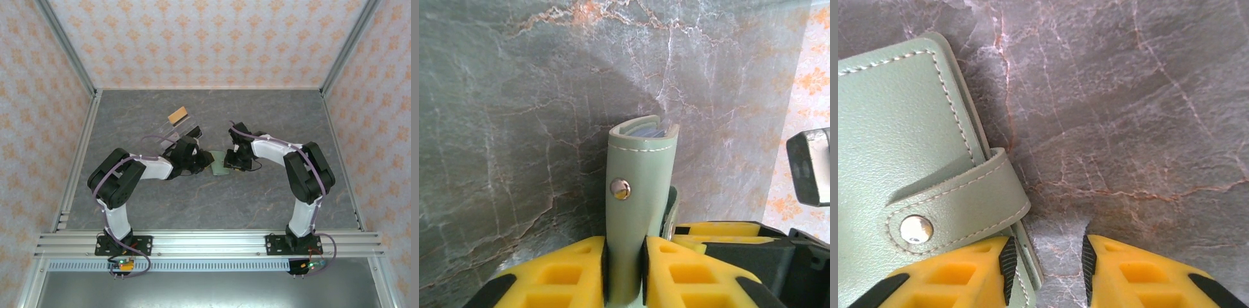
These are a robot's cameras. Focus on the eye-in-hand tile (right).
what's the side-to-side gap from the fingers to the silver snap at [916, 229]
left by 4.5 centimeters
